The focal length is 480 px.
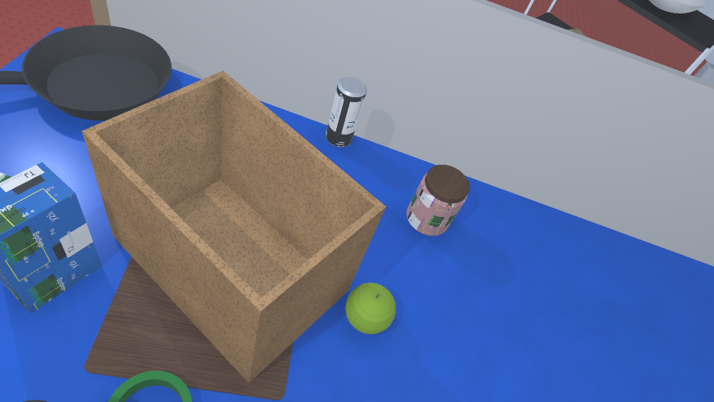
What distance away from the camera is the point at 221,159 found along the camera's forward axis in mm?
788

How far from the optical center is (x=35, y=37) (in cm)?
221.2

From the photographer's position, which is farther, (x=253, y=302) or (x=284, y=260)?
(x=284, y=260)

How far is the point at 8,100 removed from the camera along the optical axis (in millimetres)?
832

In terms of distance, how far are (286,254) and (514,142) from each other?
612 mm

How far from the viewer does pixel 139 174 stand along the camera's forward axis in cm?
65.9

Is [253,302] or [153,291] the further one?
[153,291]

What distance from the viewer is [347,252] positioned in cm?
58.3

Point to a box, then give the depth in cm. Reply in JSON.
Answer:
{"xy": [42, 238], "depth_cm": 56.3}

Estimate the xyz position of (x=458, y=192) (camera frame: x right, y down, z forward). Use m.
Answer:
(0.164, -0.014, 0.784)

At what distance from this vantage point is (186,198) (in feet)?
2.566

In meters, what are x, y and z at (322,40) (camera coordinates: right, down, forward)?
(-0.074, -0.343, 1.034)

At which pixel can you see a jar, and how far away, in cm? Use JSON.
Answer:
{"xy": [437, 199], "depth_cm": 78.5}

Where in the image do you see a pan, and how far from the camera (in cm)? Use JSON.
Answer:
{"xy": [94, 70], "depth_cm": 91.4}

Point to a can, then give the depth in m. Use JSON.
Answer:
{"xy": [345, 111], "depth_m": 0.866}

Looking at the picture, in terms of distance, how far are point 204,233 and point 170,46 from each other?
61.5 cm

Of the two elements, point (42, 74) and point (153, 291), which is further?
point (42, 74)

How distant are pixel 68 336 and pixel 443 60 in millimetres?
807

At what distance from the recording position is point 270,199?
29.33 inches

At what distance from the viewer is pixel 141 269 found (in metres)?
0.698

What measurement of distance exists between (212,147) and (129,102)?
25.6 cm
